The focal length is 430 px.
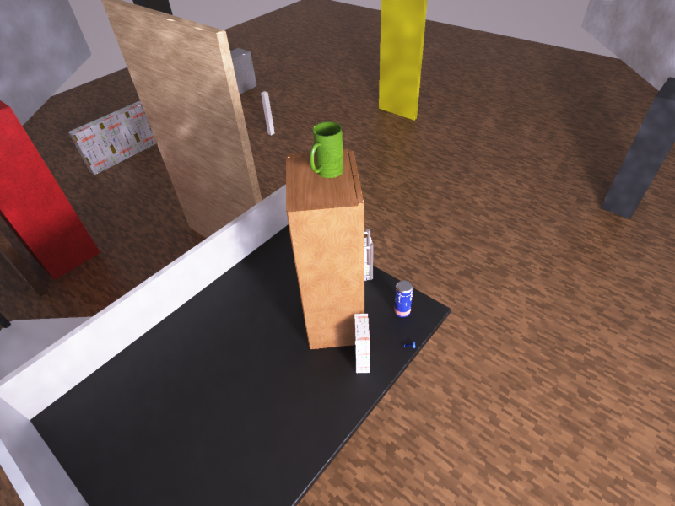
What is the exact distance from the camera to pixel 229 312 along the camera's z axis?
1.50m

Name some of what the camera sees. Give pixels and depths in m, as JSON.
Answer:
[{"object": "box", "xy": [362, 342], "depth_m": 1.196}, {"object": "mug", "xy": [327, 150], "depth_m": 1.007}, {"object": "can", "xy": [403, 298], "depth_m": 1.376}]

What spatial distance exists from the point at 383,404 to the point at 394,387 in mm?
98

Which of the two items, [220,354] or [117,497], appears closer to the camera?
[117,497]

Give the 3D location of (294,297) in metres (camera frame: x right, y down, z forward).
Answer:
(-0.153, 0.156, 1.532)

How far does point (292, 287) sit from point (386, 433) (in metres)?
0.81

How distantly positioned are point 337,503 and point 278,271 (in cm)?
93.0

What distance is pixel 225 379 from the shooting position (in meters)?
1.32

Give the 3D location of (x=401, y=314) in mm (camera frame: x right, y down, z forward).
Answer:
(211, 205, 1437)

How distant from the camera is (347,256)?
1.09 meters

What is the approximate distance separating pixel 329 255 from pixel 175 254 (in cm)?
189.2

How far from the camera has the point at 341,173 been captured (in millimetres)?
1070

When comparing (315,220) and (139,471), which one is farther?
(139,471)

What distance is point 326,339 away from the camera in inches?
53.06

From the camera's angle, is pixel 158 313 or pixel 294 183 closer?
pixel 294 183

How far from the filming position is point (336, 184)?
1.04m

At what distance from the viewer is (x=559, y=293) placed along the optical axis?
2344 mm

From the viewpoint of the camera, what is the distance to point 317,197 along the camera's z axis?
1.01m
